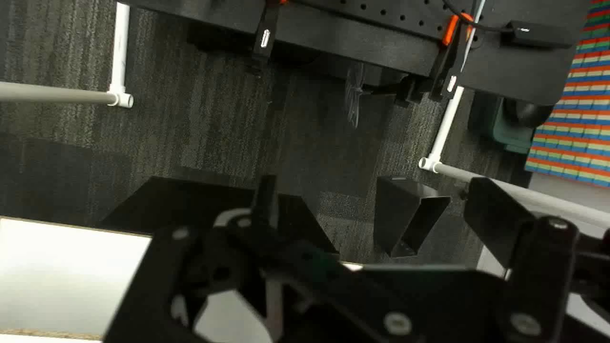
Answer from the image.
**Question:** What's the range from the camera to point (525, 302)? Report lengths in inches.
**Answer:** 2.8

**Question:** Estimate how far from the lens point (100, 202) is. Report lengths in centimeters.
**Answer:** 111.3

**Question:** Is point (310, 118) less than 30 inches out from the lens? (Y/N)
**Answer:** N.

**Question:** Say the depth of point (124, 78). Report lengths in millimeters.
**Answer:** 1050

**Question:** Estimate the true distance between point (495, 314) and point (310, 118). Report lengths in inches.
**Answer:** 44.0

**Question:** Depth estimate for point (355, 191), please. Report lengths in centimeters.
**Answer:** 124.8

